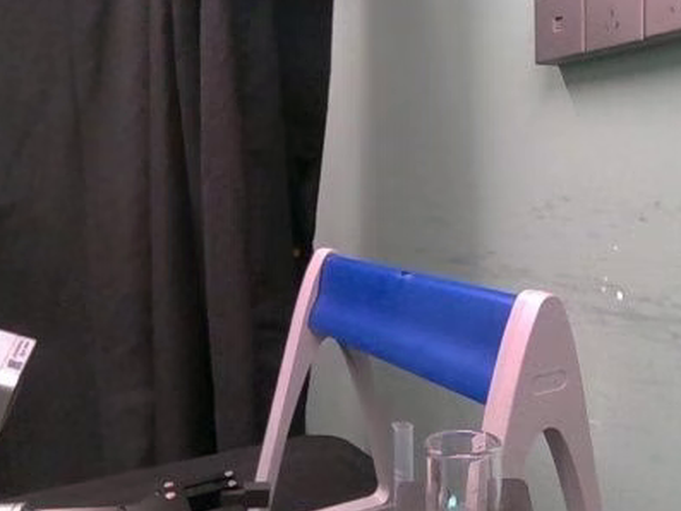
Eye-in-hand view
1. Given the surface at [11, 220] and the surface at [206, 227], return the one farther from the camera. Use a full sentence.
For the surface at [11, 220] versus the surface at [206, 227], the deeper object is the surface at [11, 220].
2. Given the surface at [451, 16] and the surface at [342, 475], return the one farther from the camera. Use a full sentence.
For the surface at [451, 16] versus the surface at [342, 475], the deeper object is the surface at [451, 16].
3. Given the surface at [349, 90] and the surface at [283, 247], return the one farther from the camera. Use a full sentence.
For the surface at [349, 90] versus the surface at [283, 247], the deeper object is the surface at [349, 90].
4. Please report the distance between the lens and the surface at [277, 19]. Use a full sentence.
From the viewpoint of this photo, the surface at [277, 19] is 120.2 cm away.
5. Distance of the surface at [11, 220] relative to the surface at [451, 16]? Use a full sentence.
A straight line from the surface at [451, 16] to the surface at [11, 220] would be 80.0 cm long.
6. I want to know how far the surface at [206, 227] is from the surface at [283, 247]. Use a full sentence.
The vector from the surface at [206, 227] to the surface at [283, 247] has a length of 11.5 cm.
